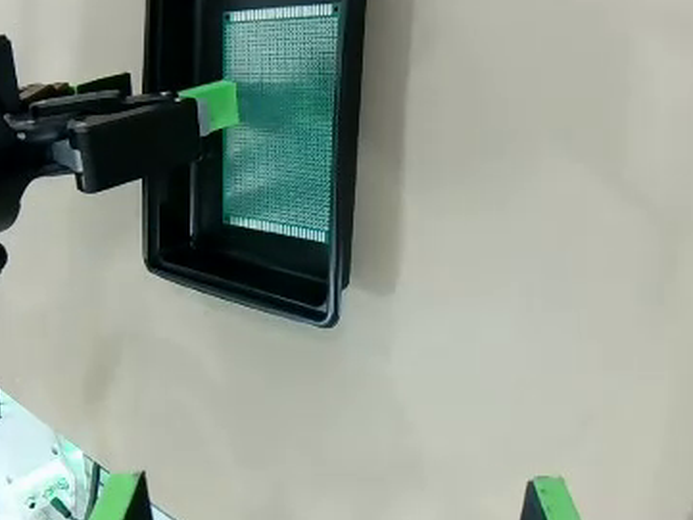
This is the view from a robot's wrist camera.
* **farther target (pixel (91, 352), pixel (367, 417)):** pixel (91, 352)
* **farther target (pixel (240, 373), pixel (60, 315)):** pixel (60, 315)
* **farther target (pixel (0, 425), pixel (262, 102)):** pixel (0, 425)
* **pixel (37, 382) depth estimate:** 582 mm
* **spatial distance pixel (37, 382) to pixel (367, 417):** 372 mm
* **point-to-point distance pixel (60, 315)–pixel (91, 352):** 48 mm
